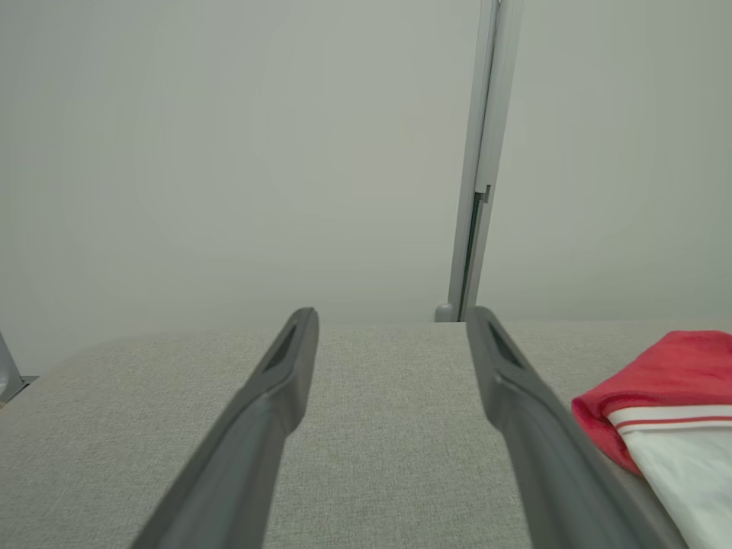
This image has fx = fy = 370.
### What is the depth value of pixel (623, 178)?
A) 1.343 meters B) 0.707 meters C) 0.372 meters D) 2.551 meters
B

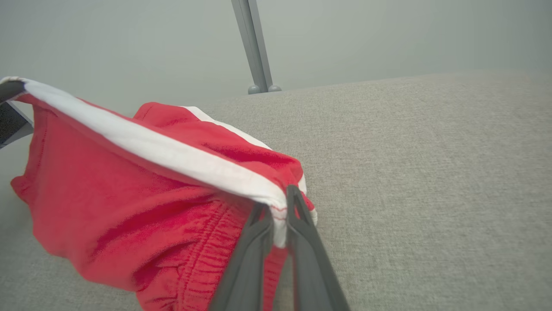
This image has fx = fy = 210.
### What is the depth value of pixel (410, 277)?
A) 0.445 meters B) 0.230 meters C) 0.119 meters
C

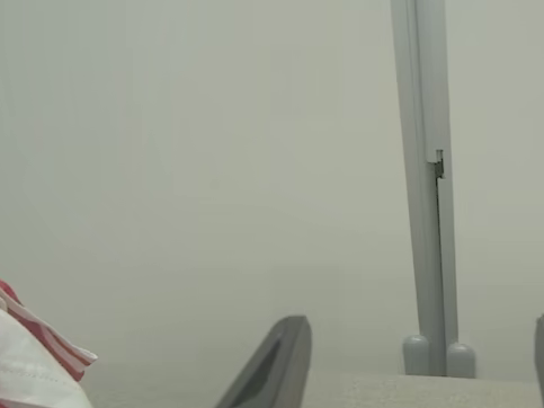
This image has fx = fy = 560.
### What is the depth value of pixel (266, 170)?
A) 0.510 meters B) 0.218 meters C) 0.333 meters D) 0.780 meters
D

